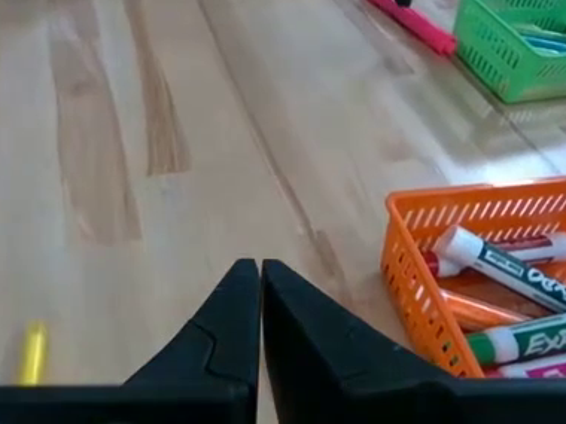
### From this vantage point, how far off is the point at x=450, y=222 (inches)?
11.4 in

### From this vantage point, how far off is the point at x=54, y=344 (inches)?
9.2 in

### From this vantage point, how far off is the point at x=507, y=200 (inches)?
11.5 in

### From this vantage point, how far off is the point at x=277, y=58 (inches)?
16.6 in

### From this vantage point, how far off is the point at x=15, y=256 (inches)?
10.1 in

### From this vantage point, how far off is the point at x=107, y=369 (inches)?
9.1 in

